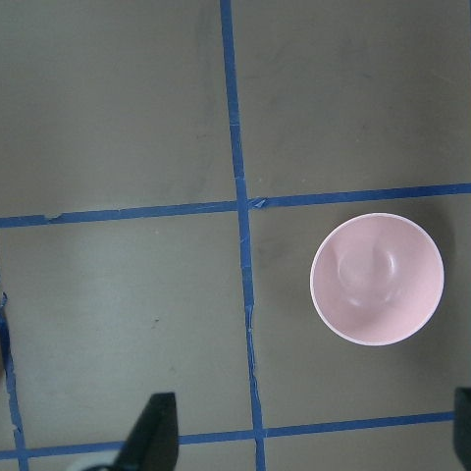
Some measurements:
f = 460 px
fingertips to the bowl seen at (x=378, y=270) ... 30.0 cm
